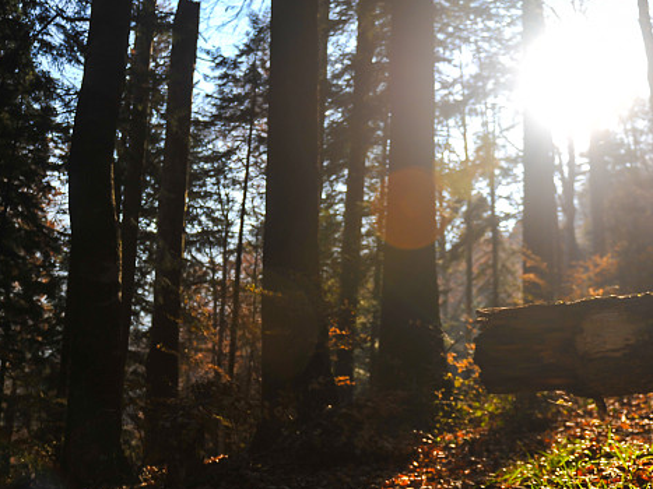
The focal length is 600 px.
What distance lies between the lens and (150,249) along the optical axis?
634 inches

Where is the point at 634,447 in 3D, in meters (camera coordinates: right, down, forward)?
(3.34, 2.22, 6.54)

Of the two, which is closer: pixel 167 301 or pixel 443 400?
pixel 443 400

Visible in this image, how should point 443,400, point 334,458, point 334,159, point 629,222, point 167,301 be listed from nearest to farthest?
1. point 334,458
2. point 443,400
3. point 167,301
4. point 334,159
5. point 629,222

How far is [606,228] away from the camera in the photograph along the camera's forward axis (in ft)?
112

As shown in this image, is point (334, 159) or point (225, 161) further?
point (225, 161)

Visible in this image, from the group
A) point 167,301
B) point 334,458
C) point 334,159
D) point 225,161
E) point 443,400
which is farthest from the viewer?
point 225,161

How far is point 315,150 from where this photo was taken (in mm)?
8357

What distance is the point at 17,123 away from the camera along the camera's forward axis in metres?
13.6

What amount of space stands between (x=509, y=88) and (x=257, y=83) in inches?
305

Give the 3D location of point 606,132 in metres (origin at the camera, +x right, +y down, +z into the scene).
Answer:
(15.25, -6.08, 34.07)

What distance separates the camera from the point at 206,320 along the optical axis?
28.3ft

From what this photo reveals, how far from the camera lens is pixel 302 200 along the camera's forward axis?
799 cm

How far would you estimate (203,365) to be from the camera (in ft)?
26.2

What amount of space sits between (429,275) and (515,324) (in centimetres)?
409

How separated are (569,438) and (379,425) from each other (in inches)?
96.6

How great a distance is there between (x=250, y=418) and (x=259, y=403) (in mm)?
212

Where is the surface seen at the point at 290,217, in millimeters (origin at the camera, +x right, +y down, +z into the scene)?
(-482, -348, 7937)

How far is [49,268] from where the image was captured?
17.7m

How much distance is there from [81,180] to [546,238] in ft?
35.4

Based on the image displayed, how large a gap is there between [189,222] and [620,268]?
1666cm

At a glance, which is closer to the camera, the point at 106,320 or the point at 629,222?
the point at 106,320

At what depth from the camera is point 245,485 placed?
6.03m
